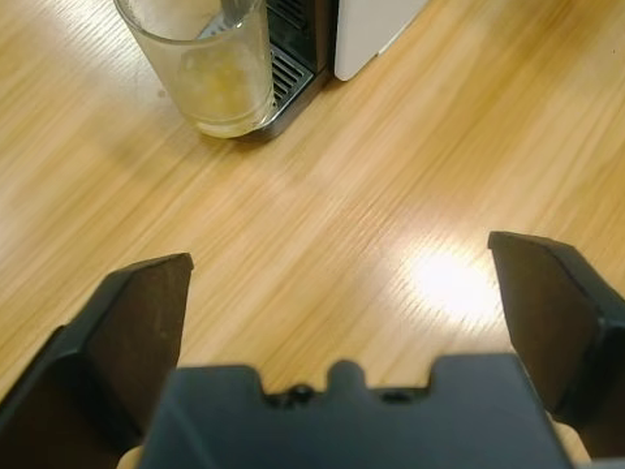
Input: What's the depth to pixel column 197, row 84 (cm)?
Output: 22.6 centimetres, roughly.
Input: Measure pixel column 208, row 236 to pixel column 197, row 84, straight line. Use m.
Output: Close to 0.096 metres.
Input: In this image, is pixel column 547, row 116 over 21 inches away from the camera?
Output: no
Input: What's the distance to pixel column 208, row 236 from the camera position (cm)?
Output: The camera is 27.4 centimetres from pixel column 208, row 236.
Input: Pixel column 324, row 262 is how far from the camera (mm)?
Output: Its depth is about 270 millimetres.
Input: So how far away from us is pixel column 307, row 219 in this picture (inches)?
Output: It's 11.0 inches away.
